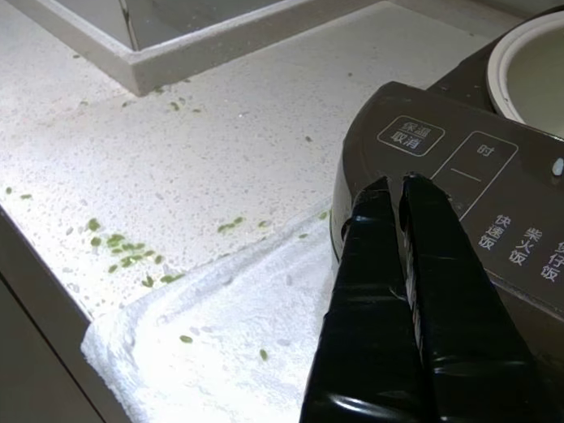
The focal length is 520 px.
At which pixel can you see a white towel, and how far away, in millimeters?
[223, 361], 349 millimeters

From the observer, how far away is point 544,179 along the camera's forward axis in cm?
17.0

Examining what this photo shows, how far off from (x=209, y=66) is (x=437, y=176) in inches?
20.42

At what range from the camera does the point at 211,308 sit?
38.2 centimetres

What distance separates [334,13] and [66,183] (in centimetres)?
43.9

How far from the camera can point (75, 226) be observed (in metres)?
0.468

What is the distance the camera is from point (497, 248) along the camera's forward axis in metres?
0.156

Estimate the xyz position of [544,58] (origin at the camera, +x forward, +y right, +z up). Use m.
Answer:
(0.324, 0.175, 0.102)

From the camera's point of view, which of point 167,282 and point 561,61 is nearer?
point 561,61

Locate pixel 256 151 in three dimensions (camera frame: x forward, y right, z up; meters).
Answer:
(0.526, -0.023, 0.059)

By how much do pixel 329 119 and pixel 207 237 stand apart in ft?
0.659

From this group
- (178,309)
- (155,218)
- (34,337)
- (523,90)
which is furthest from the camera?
(34,337)

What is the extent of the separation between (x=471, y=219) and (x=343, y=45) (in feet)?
1.856

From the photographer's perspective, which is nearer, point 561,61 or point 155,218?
point 561,61

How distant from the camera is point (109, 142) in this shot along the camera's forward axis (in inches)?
21.79

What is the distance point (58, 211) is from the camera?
48.2 centimetres

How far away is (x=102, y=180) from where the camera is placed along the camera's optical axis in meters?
0.510

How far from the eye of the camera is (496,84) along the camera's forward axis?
0.875ft
